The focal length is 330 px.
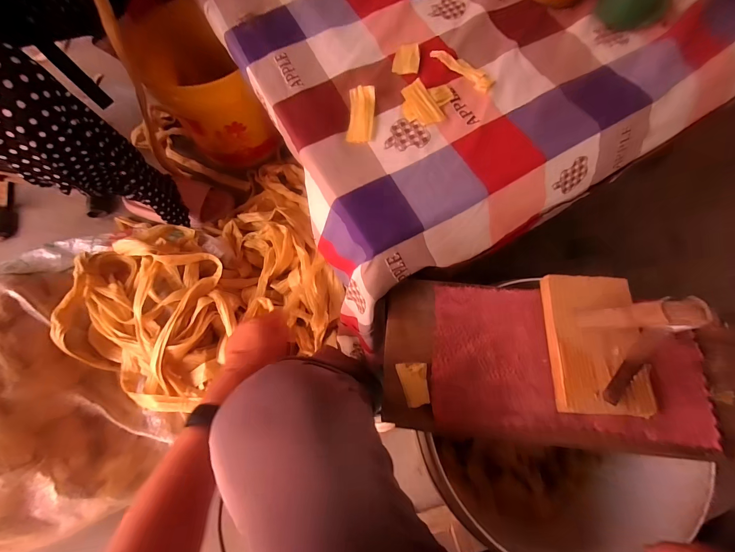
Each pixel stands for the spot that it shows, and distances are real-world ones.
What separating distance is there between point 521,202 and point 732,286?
2.721ft

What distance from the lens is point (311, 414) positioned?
22.5cm

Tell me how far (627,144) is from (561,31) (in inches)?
6.41

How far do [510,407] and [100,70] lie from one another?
1.34m

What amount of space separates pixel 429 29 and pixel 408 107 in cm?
14.4

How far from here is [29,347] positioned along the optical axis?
0.52 metres

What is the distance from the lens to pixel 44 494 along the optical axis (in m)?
0.48

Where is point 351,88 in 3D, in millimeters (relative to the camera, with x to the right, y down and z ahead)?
(-18, -213, 377)

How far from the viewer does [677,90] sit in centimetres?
38.6

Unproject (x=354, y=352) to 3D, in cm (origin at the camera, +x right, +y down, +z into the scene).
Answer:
(-2.1, 12.9, 56.2)

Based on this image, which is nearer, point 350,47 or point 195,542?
point 195,542

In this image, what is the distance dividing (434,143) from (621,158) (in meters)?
0.24

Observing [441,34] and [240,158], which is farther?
[240,158]

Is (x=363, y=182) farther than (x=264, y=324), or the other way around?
(x=264, y=324)

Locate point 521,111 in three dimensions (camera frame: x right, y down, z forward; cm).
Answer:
(17.0, -18.0, 36.5)

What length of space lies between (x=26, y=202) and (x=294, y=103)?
885 millimetres

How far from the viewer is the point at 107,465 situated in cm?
53.5

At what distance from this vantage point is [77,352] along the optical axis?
1.775 feet

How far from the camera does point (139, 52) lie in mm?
644

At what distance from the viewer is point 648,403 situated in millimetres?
325

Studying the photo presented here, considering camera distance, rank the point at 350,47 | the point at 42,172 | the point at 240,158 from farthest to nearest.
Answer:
the point at 240,158, the point at 42,172, the point at 350,47

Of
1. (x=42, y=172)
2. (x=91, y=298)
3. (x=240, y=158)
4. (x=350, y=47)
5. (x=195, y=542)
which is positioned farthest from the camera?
(x=240, y=158)

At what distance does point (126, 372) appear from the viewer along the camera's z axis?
21.64 inches
